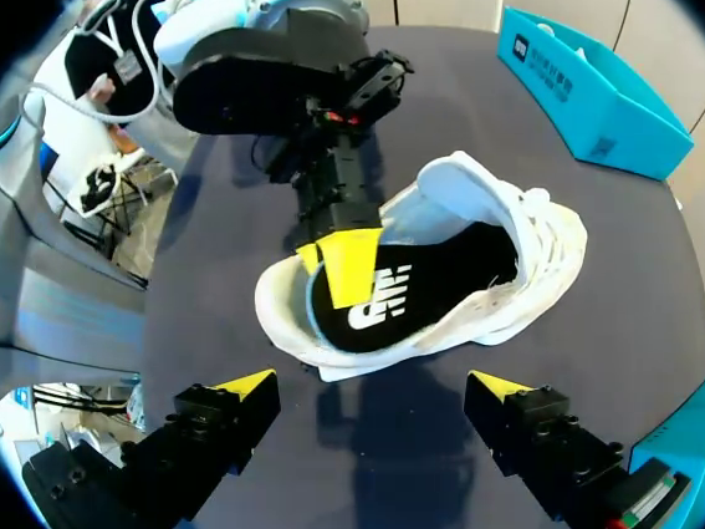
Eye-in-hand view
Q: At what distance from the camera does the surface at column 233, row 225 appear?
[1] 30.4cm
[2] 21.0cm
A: [1] 30.4cm
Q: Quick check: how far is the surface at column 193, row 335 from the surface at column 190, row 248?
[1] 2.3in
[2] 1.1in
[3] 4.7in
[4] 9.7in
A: [3] 4.7in
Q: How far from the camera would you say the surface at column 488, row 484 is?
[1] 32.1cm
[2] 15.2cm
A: [2] 15.2cm
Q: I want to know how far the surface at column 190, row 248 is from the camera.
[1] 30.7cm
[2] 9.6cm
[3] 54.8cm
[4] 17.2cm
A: [1] 30.7cm
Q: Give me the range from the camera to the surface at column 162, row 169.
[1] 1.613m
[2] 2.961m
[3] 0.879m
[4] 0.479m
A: [1] 1.613m
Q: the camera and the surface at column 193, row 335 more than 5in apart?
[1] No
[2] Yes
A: [2] Yes
